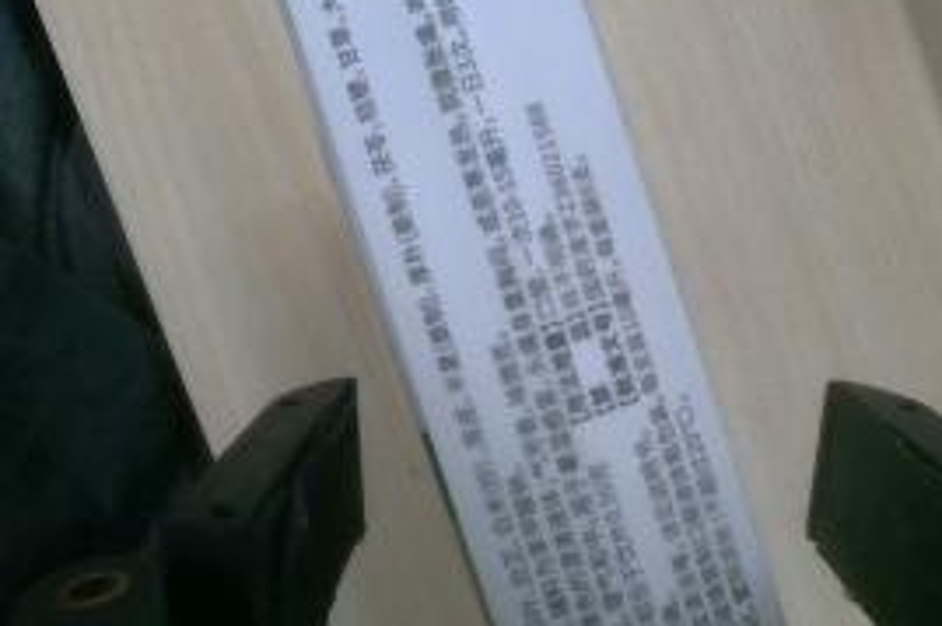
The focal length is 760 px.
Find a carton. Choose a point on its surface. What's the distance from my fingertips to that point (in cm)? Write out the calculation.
Where the fingertips would meet: at (577, 421), depth ≈ 11.2 cm
Carton: at (548, 274), depth ≈ 6.9 cm
Ahead = object depth - fingertip depth = 6.9 - 11.2 = -4.3 cm
Right of the fingertips ≈ -0.6 cm
Down from the fingertips ≈ -1.6 cm
Straight-line distance = √(ahead² + right² + down²) = √((-4.3)² + (-0.6)² + (-1.6)²) = 4.6 cm
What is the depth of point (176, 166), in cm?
15.2
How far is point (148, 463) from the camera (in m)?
0.235
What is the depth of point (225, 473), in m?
0.075
